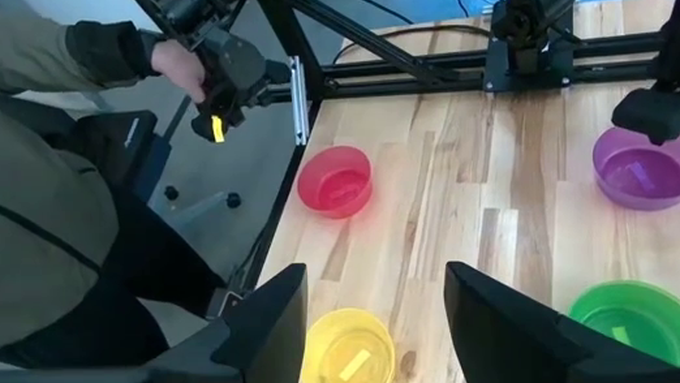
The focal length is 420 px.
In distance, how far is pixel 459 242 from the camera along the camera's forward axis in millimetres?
571

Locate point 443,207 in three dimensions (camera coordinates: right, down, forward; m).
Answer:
(0.150, 0.024, 0.611)

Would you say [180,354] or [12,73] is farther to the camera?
[12,73]

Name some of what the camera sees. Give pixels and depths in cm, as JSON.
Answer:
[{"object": "olive jacket", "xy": [7, 168], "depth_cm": 57.5}]

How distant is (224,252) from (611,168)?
5.371ft

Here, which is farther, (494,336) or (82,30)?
(82,30)

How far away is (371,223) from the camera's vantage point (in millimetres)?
637

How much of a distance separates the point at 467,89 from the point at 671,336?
45.4cm

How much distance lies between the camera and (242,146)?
2.260 metres

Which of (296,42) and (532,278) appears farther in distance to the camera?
(296,42)

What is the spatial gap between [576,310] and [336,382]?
0.962ft

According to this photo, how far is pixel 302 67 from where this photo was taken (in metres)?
0.777

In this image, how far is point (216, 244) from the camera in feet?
6.374

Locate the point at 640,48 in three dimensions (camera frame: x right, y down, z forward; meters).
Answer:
(0.449, -0.213, 0.634)

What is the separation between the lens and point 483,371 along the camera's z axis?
0.082 m

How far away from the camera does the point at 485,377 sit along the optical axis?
82 mm

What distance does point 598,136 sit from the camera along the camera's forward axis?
59.1 cm

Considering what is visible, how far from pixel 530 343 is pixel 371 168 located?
638mm
